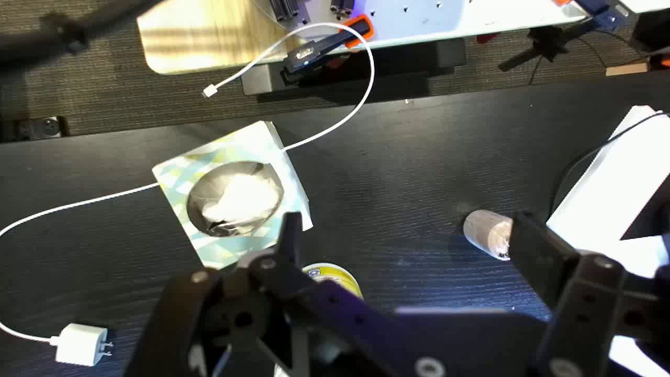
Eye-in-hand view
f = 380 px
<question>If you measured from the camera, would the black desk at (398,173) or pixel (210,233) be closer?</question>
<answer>Pixel (210,233)</answer>
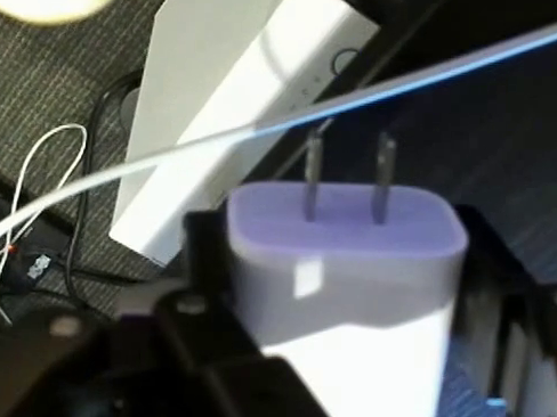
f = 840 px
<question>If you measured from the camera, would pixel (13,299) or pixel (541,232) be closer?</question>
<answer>Pixel (541,232)</answer>
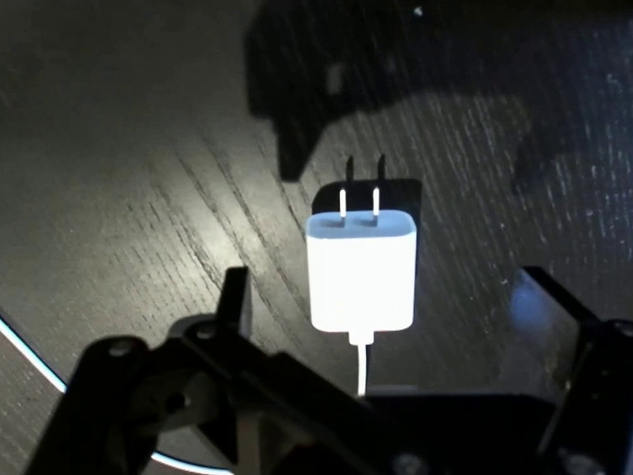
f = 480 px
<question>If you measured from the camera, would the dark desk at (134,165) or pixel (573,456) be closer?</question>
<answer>Pixel (573,456)</answer>
